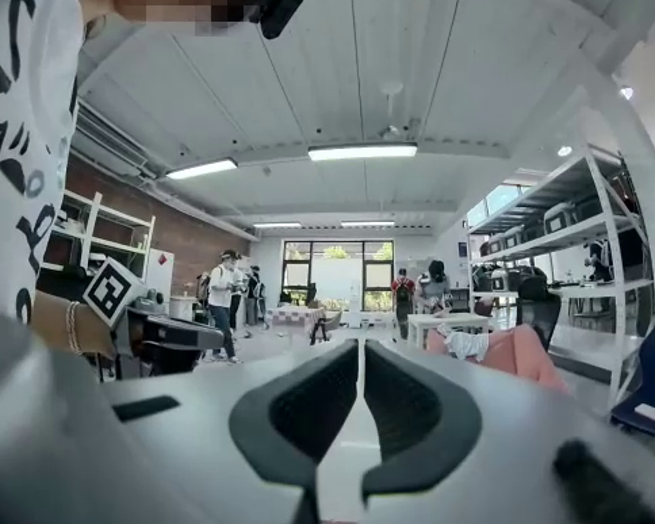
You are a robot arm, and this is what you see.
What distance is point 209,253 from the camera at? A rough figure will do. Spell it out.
Four hundred ninety-six centimetres
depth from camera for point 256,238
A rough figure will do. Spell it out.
Five hundred thirty-two centimetres
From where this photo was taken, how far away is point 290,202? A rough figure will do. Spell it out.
Four hundred forty-three centimetres
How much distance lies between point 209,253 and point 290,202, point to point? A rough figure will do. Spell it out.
Two hundred fifty-two centimetres
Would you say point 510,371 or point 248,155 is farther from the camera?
Point 248,155
